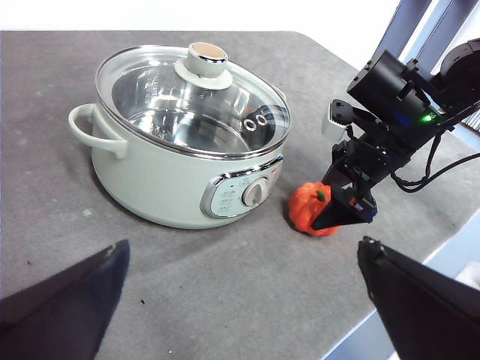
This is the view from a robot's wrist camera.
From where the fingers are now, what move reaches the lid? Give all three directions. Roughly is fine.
That's 54 mm left, 41 mm up and 288 mm forward.

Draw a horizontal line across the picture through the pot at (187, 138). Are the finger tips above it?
No.

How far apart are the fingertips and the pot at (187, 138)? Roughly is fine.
382 mm from the fingertips.

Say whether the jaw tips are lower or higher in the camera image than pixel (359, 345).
The jaw tips are higher in the camera image.

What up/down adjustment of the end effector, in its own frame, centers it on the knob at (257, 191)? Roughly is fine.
For the arm to point straight at the knob at (257, 191), its up/down shift in the gripper frame is 81 mm down.

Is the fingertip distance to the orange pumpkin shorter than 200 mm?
No.

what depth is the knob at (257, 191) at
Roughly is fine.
It's 400 mm away.

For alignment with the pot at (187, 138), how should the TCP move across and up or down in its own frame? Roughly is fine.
The sideways and vertical offset from the gripper's axis to the pot at (187, 138) is 84 mm left and 44 mm down.

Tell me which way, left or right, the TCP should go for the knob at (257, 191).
I'd say right.

